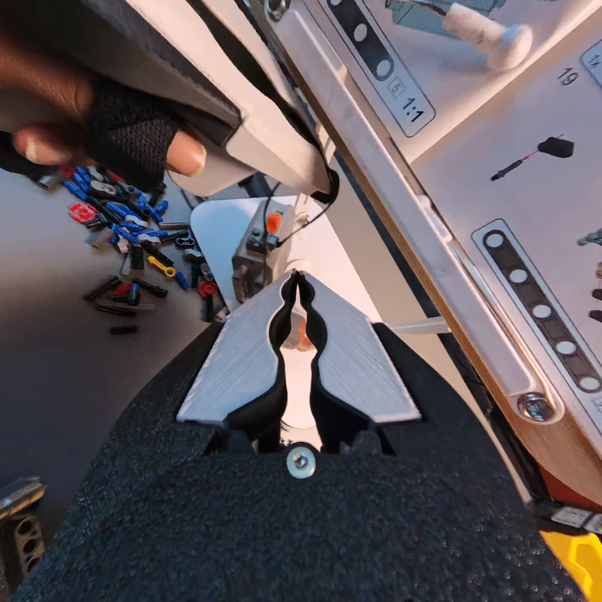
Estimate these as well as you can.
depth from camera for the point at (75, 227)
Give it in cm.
Around 18.4 centimeters.
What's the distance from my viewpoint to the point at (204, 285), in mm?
I'd say 214 millimeters.
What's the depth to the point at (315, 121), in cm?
Depth: 35.7 centimeters.
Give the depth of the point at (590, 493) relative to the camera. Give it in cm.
I'd estimate 10.8 centimeters.
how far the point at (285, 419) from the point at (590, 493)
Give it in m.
I'd say 0.169 meters.
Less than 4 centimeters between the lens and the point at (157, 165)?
no
